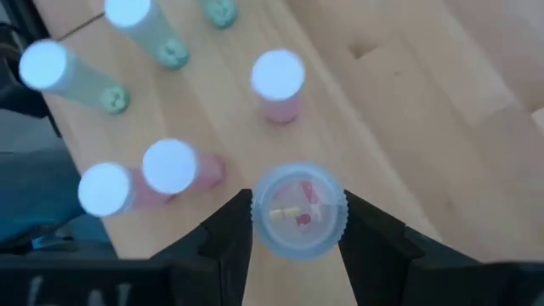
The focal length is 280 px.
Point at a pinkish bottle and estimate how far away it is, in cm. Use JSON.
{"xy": [278, 73], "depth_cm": 13.6}
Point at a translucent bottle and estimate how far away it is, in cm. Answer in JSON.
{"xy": [55, 72], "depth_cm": 14.6}
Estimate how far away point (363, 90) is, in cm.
24.0
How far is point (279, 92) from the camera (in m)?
0.134
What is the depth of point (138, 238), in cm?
19.4
